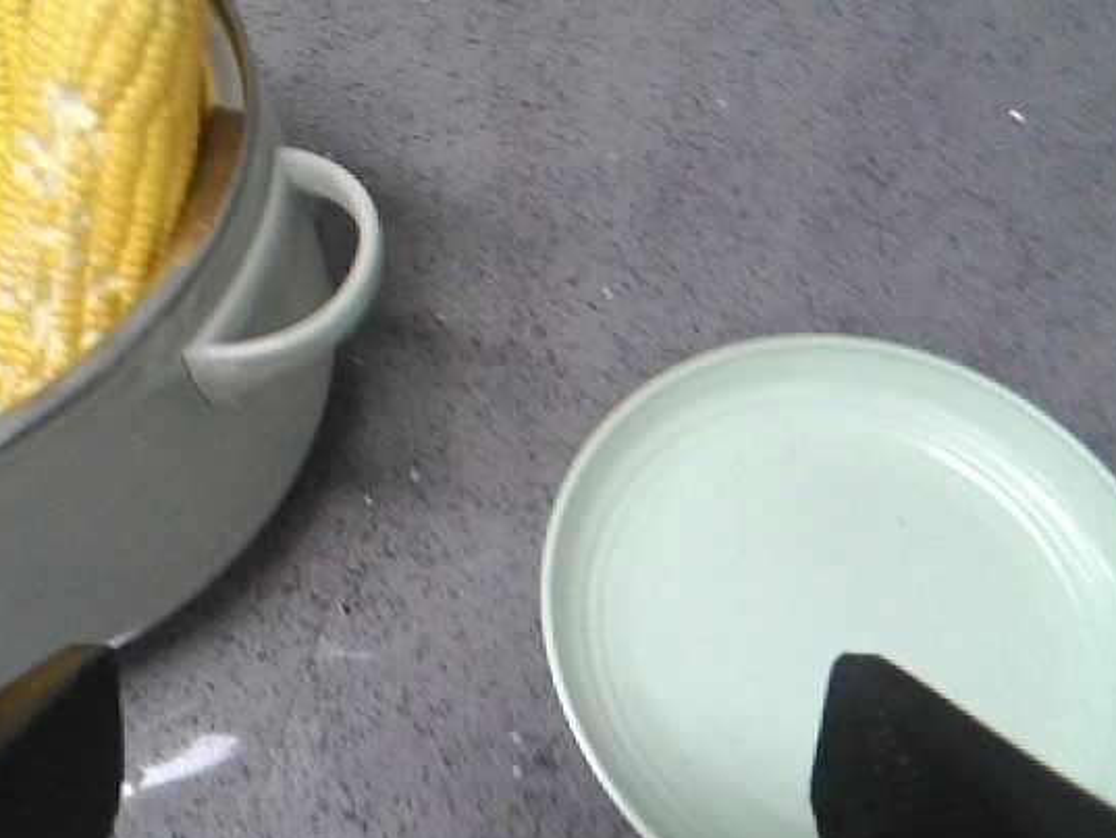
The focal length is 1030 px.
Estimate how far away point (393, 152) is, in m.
0.458
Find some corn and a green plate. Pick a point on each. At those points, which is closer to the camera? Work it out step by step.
Corn: at (98, 165), depth: about 26.0 cm
Green plate: at (801, 500), depth: about 36.1 cm
Depths: 26.0 < 36.1
Answer: corn
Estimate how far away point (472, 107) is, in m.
0.471
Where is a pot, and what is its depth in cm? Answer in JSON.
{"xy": [67, 520], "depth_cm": 26.1}
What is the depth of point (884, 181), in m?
0.443
